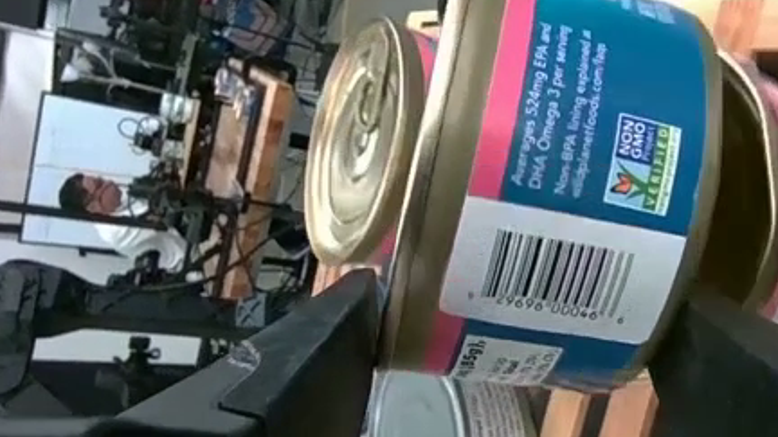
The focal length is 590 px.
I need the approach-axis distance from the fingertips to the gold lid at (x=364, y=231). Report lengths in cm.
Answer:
roughly 6.9cm
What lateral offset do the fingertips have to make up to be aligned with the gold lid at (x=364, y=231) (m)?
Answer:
left: 0.041m
